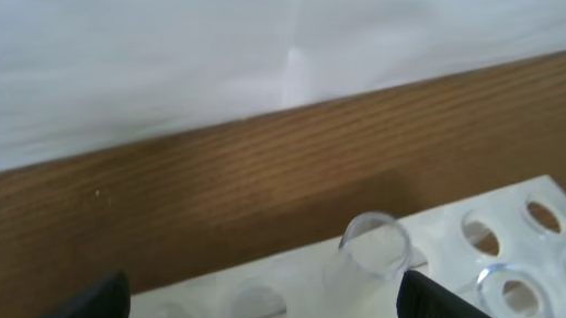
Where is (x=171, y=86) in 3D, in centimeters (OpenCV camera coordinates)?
(-7.7, -5.0, 24.0)

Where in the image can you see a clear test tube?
(373, 250)

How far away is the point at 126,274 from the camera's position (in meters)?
0.207

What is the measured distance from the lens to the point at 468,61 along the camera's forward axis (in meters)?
0.337

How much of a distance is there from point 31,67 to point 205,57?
0.102 m

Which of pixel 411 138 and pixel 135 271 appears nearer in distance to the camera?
pixel 135 271

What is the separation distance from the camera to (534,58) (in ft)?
1.191

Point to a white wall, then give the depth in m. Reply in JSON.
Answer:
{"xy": [246, 40], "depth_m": 0.233}

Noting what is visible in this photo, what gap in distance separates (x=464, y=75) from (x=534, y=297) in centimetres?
25.9

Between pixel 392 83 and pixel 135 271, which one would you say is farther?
pixel 392 83

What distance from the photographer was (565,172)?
0.919 feet

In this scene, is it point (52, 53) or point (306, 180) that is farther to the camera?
point (306, 180)

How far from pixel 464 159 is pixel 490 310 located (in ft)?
0.580

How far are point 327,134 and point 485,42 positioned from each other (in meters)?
0.172

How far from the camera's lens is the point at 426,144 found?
28.6 centimetres

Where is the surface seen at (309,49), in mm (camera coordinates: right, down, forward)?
(19, -79, 259)

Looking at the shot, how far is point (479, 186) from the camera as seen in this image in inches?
10.46

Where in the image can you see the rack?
(236, 304)

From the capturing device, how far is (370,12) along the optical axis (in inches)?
9.94

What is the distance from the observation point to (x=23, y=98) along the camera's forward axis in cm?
20.9
